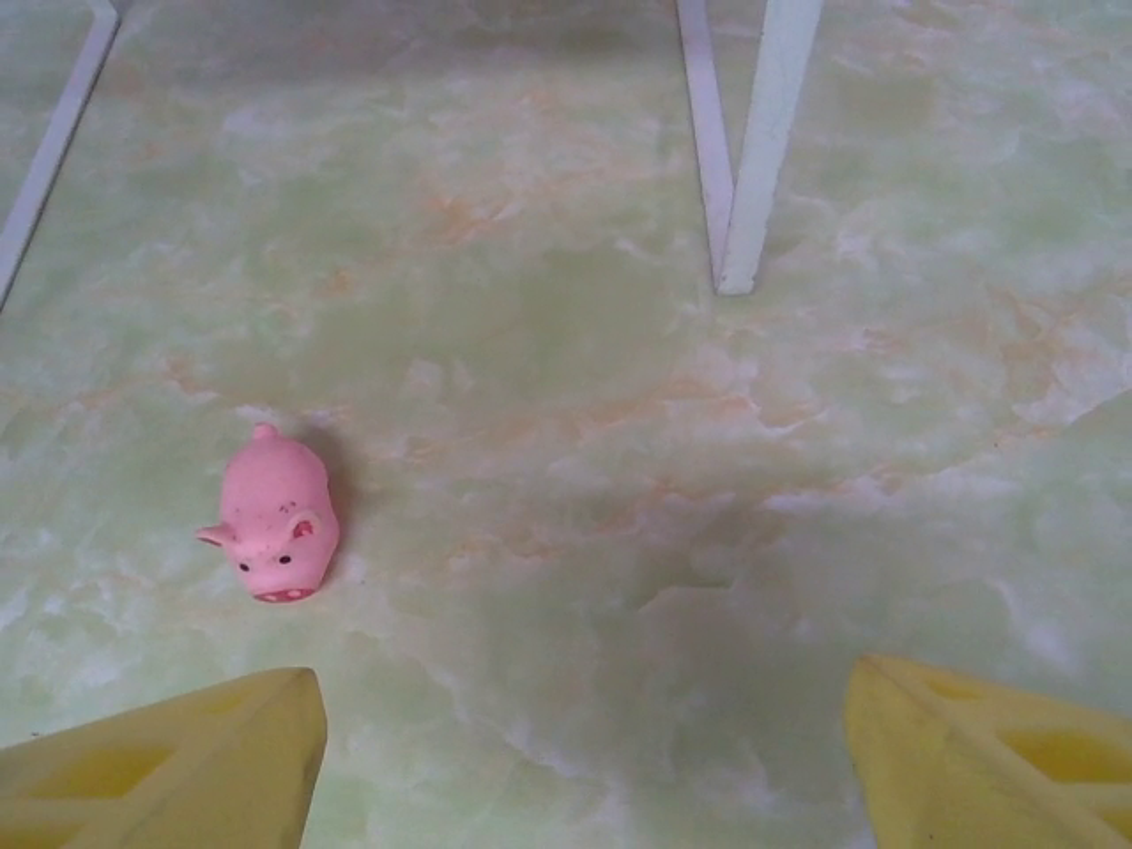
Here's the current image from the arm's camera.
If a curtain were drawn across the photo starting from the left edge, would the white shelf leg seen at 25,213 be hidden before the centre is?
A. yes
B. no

A.

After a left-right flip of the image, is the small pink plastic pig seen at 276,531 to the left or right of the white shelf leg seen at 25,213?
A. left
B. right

A.

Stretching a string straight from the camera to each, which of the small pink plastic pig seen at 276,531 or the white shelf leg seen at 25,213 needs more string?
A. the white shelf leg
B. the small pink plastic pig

A.

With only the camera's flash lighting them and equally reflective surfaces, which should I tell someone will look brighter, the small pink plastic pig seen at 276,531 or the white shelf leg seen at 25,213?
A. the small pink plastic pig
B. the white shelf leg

A.

